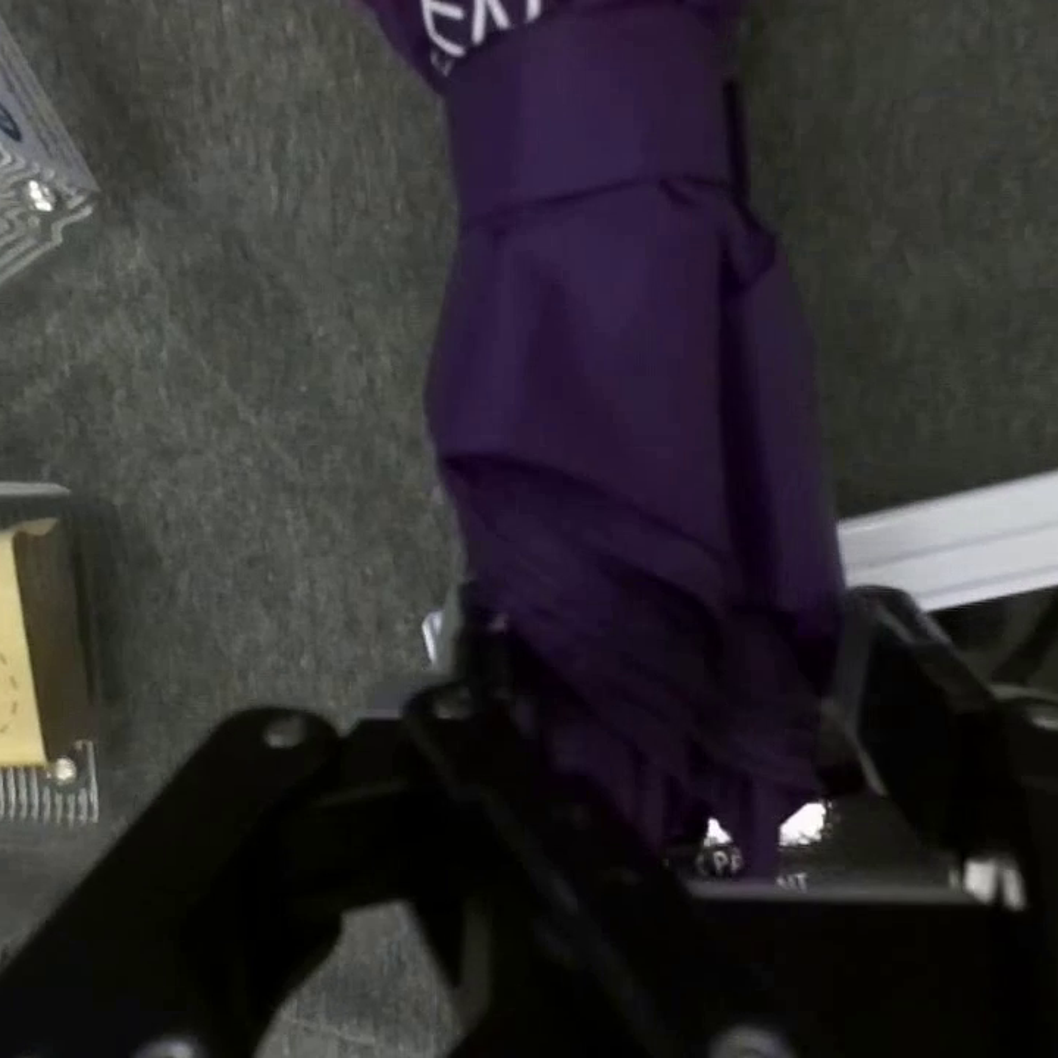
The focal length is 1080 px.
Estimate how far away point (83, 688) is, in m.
0.244
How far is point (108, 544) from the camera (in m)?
0.252
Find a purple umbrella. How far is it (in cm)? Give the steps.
Pixel: (619, 387)
Opposite edges: (438, 455), (815, 400)
Apparent size = sqrt((815 - 438)^2 + (455 - 400)^2) = 381 px
True size ≈ 5.7 cm
Depth = focal length * true size / apparent size = 1080 * 5.7 / 381 = 16.2 cm
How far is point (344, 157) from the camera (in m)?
0.227
